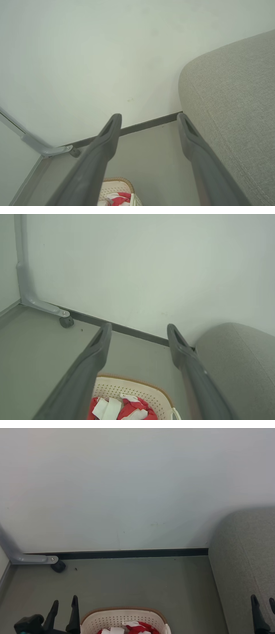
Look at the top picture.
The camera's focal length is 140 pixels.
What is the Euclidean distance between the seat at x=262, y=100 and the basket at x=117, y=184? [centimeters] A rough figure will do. 47 centimeters
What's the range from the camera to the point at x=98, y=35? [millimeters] 533 millimeters
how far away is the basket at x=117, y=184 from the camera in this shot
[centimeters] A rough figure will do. 46 centimeters
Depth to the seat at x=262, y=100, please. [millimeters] 212 millimeters
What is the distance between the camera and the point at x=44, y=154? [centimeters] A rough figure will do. 85 centimeters
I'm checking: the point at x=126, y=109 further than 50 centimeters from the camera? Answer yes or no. yes
